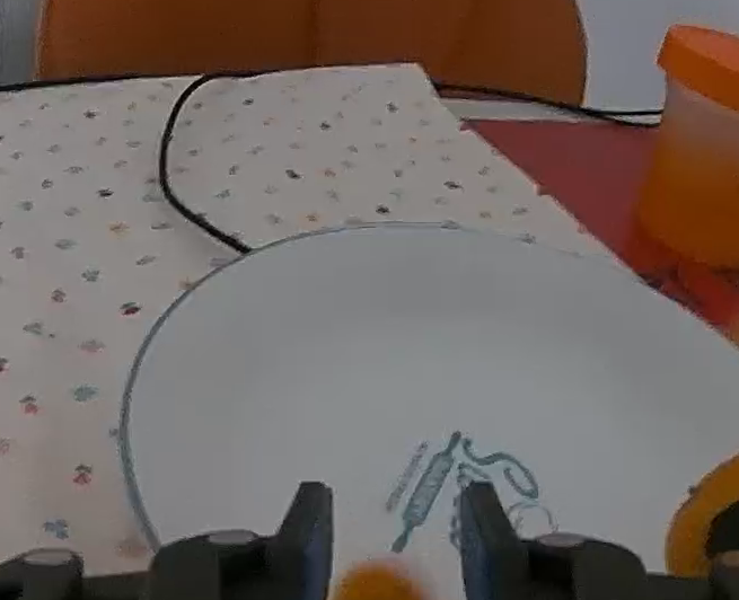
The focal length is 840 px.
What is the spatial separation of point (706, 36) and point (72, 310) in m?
0.339

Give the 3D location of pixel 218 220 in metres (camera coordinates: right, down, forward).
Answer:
(-0.065, -0.034, 0.355)

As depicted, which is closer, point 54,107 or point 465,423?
point 465,423

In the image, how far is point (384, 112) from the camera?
489mm

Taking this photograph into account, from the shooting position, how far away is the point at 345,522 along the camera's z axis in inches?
8.96

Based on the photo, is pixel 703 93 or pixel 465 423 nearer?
pixel 465 423

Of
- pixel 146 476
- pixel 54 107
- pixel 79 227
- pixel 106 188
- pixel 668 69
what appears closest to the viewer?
pixel 146 476

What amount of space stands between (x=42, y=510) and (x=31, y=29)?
4.998ft

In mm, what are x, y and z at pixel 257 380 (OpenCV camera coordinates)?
(-33, 24, 249)

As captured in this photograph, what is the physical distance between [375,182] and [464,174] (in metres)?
0.056

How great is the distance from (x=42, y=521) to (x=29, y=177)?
19.9 centimetres

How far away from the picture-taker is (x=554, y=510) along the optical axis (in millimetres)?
246

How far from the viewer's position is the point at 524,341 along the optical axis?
296mm

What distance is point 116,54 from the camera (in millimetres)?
577

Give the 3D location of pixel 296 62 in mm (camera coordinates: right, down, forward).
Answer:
(-64, -203, 697)

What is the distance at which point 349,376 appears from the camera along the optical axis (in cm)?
27.0

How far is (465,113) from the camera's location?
536 millimetres

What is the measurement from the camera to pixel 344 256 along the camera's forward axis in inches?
11.36

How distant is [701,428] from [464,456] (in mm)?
81

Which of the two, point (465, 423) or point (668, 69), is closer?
point (465, 423)

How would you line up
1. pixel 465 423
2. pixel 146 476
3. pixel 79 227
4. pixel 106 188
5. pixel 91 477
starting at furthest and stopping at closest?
pixel 106 188 > pixel 79 227 > pixel 465 423 > pixel 91 477 > pixel 146 476

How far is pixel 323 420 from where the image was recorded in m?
0.254

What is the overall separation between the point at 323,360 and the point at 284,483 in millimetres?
51
